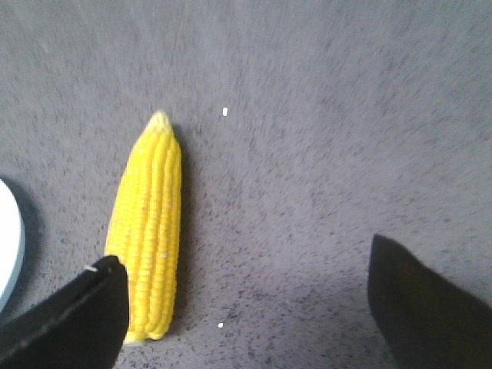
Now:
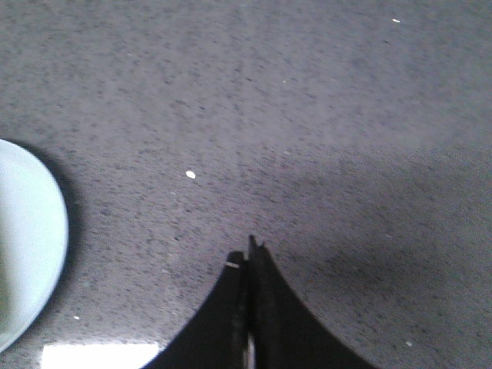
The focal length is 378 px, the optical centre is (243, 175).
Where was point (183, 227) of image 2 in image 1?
hidden
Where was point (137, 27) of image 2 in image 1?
[126, 78]
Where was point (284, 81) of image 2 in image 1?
[257, 119]
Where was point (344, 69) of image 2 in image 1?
[316, 107]
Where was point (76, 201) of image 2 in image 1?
[39, 230]
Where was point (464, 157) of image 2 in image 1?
[448, 187]
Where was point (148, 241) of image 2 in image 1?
hidden
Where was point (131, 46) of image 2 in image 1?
[117, 93]
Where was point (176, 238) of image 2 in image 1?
hidden
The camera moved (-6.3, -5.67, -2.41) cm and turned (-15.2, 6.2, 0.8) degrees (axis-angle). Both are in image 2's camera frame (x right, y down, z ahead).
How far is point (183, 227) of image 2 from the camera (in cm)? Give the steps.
In image 1: hidden, so can't triangulate
Depth by eye ≈ 31.3 cm
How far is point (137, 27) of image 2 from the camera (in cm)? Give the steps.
In image 1: (126, 78)
Lens distortion: small
Without the rotation = (126, 78) rotated by (15.2, -6.2, -0.8) degrees = (60, -45)
Disparity in x = 60 - 137 = -77 px
Pixels from centre = 60 - 243 = -183 px
Depth = (focal length * move right - pixels from centre * move ahead) / disparity = (378 * (-6.3) - (-183) * (-2.41)) / (-77) = (-2381.4 - 441.03) / (-77) = -2822.43 / (-77) = 36.7 cm
